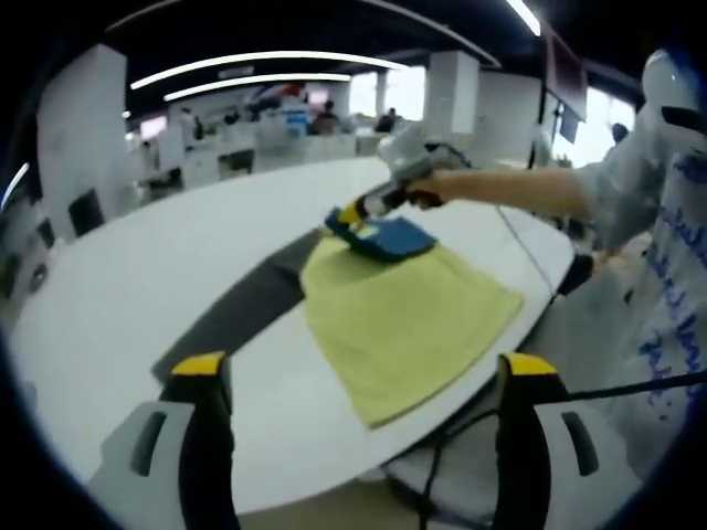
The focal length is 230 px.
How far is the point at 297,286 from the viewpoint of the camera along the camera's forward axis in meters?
0.41

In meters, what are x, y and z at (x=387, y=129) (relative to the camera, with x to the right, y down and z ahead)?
(0.366, -1.857, 3.022)

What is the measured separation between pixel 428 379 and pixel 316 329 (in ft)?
0.56

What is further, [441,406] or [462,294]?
[462,294]

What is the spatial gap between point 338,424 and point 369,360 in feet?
0.32

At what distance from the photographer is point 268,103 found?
4.98m

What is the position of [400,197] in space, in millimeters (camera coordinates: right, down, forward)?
(57, -90, 333)

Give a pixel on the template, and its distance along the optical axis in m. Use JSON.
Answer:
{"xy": [236, 309], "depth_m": 0.346}

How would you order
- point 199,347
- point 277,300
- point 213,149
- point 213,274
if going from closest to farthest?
point 199,347 < point 277,300 < point 213,274 < point 213,149

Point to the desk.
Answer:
(133, 287)

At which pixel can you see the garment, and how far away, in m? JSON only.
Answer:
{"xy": [403, 315], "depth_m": 0.359}

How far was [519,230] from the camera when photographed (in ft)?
2.11

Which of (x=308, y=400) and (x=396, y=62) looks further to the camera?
(x=396, y=62)

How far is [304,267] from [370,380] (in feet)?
0.83

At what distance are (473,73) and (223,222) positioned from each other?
505.3 centimetres

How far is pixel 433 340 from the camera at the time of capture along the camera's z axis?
0.32 m

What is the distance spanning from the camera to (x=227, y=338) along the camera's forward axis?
11.71 inches

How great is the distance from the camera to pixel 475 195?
1.027 ft

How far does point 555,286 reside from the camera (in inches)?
16.49

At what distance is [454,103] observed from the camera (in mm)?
3386
